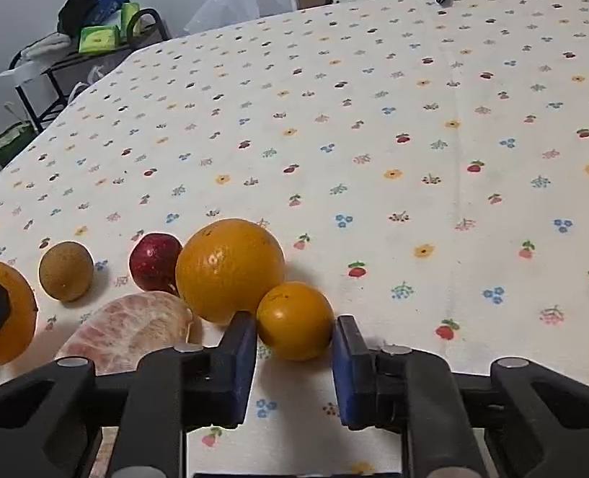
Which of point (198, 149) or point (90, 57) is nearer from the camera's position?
point (198, 149)

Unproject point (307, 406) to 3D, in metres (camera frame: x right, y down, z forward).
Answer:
(0.004, 0.052, 0.163)

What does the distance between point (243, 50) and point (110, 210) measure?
0.666 feet

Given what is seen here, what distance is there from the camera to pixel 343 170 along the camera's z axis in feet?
0.825

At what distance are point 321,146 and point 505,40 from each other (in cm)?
15.1

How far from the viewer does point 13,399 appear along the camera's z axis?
7.9 centimetres

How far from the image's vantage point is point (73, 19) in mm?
1696

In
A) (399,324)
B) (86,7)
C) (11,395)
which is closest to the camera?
(11,395)

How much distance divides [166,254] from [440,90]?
17.5 cm

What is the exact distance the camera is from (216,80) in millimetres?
386

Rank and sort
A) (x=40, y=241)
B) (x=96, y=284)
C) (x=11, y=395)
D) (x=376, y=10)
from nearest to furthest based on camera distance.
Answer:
(x=11, y=395) → (x=96, y=284) → (x=40, y=241) → (x=376, y=10)

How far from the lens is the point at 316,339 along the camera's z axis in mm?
143

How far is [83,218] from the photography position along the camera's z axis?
0.942 feet

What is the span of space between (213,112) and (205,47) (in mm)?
146

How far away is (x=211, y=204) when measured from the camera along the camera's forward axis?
0.261 meters

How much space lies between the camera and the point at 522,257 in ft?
0.591

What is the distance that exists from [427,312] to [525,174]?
81 mm

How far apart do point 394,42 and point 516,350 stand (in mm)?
262

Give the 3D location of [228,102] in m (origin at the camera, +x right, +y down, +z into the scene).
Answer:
(-0.044, -0.091, 0.349)

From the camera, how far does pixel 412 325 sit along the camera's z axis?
0.175 metres

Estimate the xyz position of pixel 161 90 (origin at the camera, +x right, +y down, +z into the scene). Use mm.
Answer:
(-105, -116, 405)

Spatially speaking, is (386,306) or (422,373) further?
(386,306)

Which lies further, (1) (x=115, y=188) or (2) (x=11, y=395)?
(1) (x=115, y=188)
